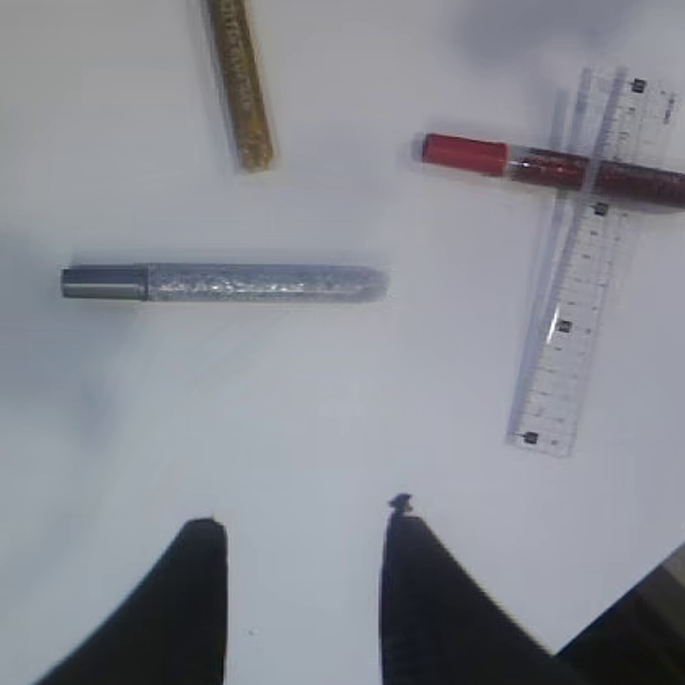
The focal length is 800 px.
Operator: What distance separates the red glitter glue pen located at (524, 163) from the camera?
Robot: 325 millimetres
Operator: What distance separates the silver glue pen located at (129, 281) from the camera?
Robot: 315 millimetres
Operator: The silver glue pen located at (129, 281) right of the gripper?
Robot: no
